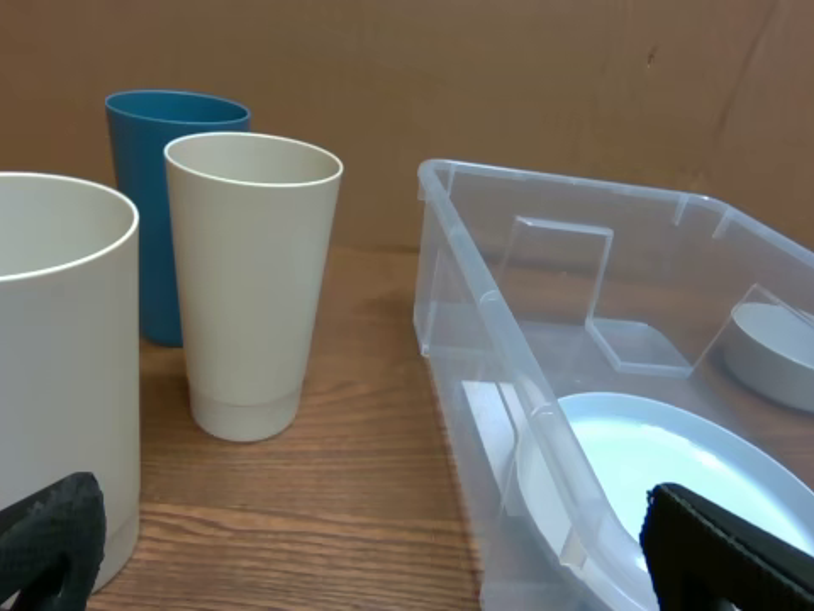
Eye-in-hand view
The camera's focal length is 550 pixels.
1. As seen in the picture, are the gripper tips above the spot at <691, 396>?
No
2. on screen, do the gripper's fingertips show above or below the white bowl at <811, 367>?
Below
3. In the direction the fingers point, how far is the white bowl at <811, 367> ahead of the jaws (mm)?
251 millimeters
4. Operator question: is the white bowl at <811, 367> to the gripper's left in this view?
No
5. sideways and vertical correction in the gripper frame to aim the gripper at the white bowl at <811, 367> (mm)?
301 millimeters right, 132 millimeters down
